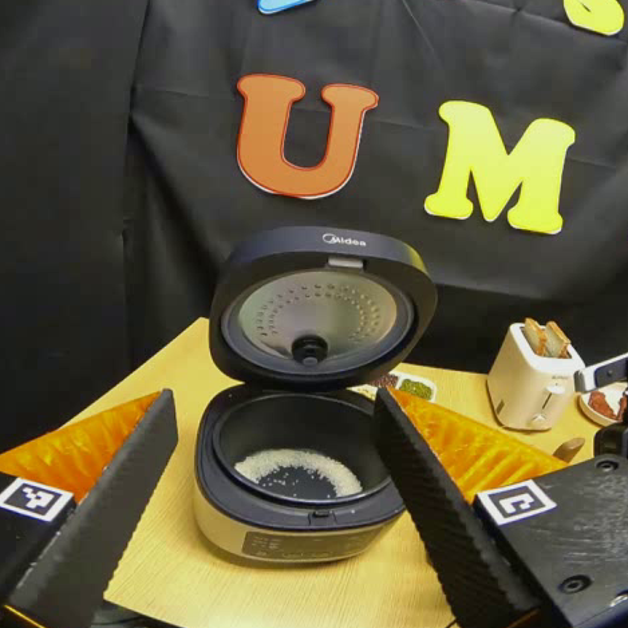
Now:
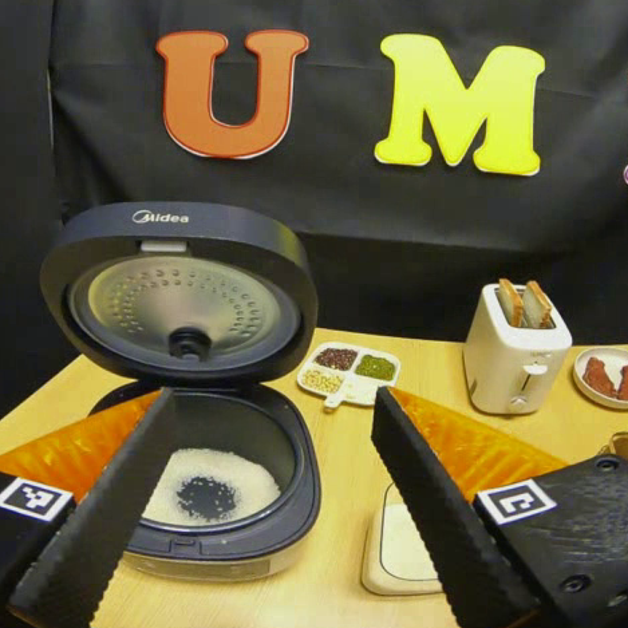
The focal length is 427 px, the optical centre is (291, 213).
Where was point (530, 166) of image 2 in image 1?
[554, 226]
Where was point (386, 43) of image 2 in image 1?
[444, 108]
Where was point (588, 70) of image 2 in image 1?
[611, 143]
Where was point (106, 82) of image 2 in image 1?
[184, 110]
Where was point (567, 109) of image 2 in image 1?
[589, 177]
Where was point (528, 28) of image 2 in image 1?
[564, 103]
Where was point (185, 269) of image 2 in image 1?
[341, 284]
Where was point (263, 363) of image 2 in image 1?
[358, 370]
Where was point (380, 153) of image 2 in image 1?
[429, 205]
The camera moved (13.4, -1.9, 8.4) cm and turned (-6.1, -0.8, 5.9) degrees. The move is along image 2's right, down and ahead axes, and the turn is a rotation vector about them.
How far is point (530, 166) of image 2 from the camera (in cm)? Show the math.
Same point in image 1: (554, 226)
Lens distortion: too large to triangulate
Depth by eye ~ 77.0 cm
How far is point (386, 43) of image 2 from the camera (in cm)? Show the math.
Same point in image 1: (444, 108)
Lens distortion: too large to triangulate
Depth by eye ~ 75.9 cm
